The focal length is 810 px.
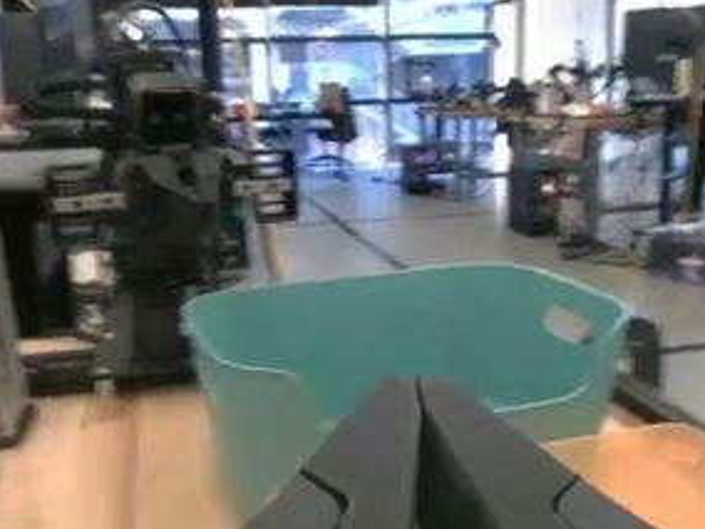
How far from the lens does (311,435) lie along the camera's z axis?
43.0 cm

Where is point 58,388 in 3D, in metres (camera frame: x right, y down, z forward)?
(-0.269, 0.114, 0.734)

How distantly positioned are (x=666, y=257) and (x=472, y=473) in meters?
4.460

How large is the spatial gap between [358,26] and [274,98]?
2.642 ft

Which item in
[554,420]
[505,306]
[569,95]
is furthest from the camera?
[569,95]

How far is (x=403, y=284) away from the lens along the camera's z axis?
0.634 metres

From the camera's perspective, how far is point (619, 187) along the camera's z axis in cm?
508.1

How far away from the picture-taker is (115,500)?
0.537 m

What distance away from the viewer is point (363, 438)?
0.083m

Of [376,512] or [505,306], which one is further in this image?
[505,306]

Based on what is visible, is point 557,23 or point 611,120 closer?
point 611,120

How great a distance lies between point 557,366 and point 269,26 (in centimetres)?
549.9

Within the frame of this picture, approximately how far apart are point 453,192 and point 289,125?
1.308 meters

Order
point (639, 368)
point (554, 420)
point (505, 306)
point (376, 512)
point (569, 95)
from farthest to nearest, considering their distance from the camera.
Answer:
point (569, 95) > point (639, 368) > point (505, 306) > point (554, 420) > point (376, 512)

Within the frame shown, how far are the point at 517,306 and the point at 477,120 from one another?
5.553m

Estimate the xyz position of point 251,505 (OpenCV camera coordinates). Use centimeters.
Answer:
(-5.8, 13.9, 46.3)

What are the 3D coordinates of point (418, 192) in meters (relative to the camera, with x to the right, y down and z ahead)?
(0.494, -0.536, 6.053)

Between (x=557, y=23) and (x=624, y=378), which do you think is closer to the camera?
(x=624, y=378)

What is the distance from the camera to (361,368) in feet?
2.075

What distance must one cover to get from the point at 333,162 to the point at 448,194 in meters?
0.881

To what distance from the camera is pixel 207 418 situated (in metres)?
0.673

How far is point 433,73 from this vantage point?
5.949 m

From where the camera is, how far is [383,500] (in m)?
0.070
